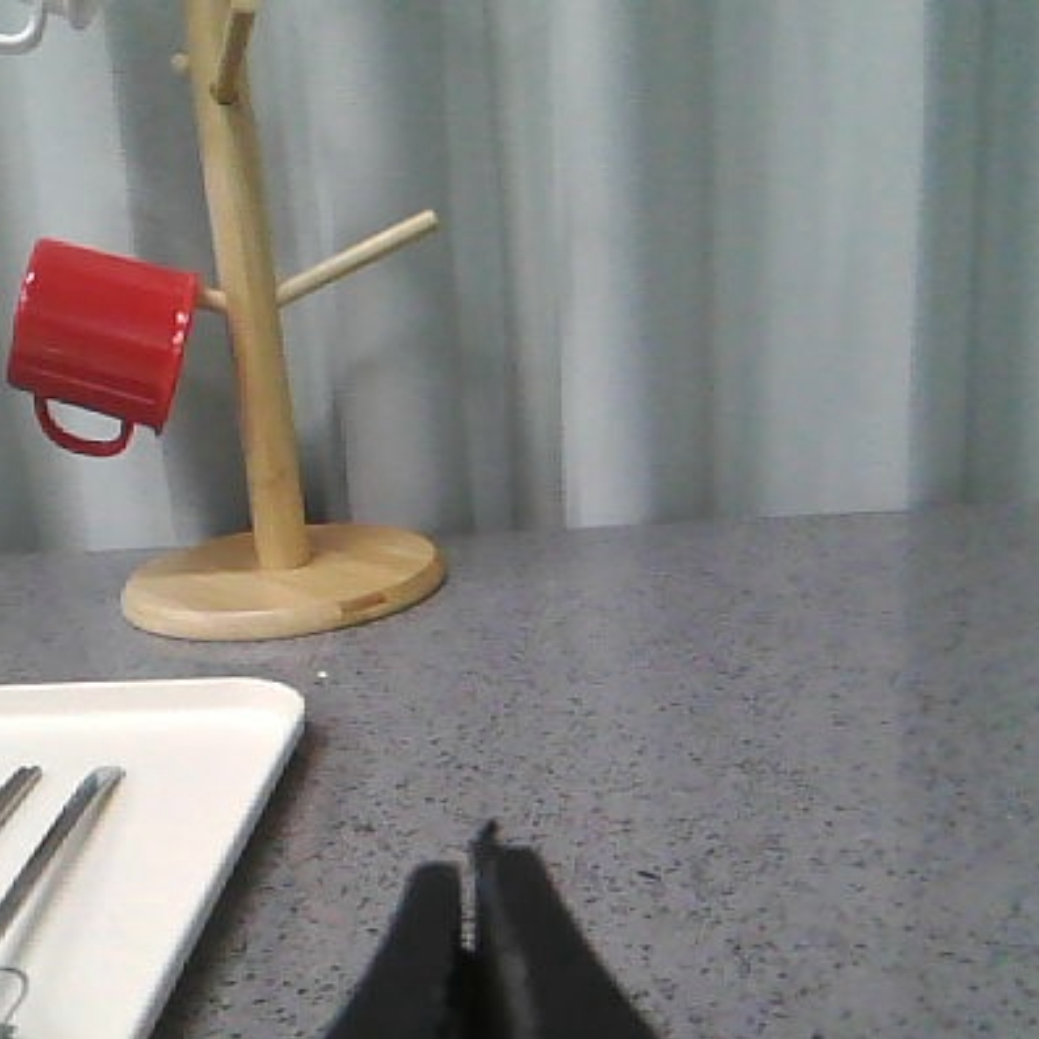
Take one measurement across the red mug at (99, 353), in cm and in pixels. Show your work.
True span ≈ 6.6 cm
Opposite edges: (15, 333), (180, 374)
Apparent span = √((180 − 15)² + (374 − 333)²) = 170 px
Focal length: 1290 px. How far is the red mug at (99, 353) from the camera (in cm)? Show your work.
Depth = focal length × true span / apparent span = 1290 × 6.6 / 170 = 50.1 cm
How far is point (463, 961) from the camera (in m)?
0.09
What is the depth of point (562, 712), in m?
0.45
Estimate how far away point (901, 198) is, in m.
0.62
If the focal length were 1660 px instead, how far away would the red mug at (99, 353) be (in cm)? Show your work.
Depth = focal length × true span / apparent span = 1660 × 6.6 / 170 = 64.4 cm
